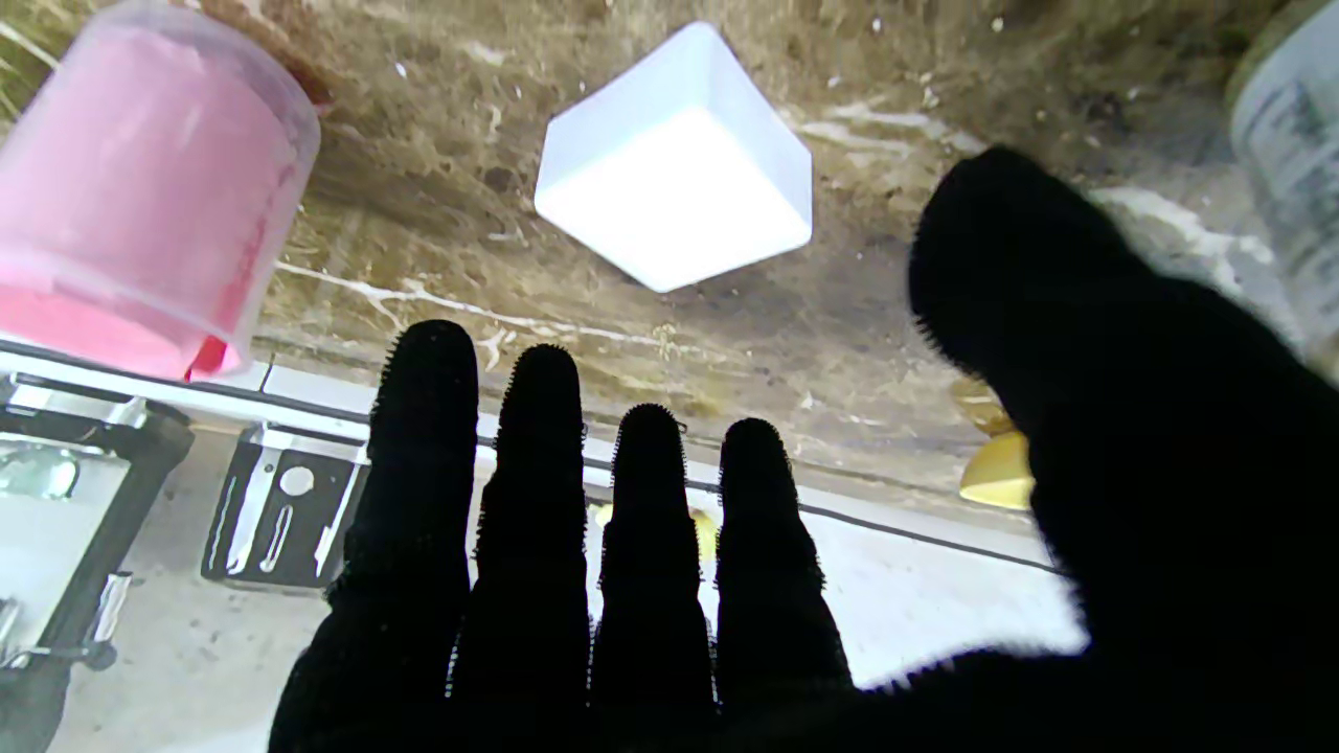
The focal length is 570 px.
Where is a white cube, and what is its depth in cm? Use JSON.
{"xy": [674, 162], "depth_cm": 13.8}
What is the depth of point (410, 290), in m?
0.275
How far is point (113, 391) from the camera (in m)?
0.375
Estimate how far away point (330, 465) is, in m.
0.411
